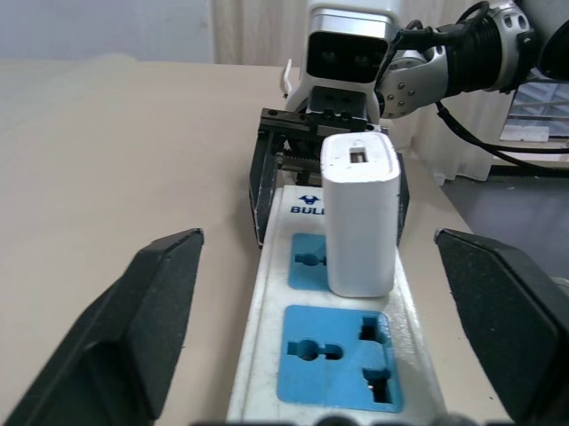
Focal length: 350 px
The estimated width of the white charger at (358, 213) is 2.1 cm.
The object referred to as the white charger at (358, 213) is roughly 5.6 cm long.
The estimated depth of the white charger at (358, 213) from the camera is 10.2 cm.
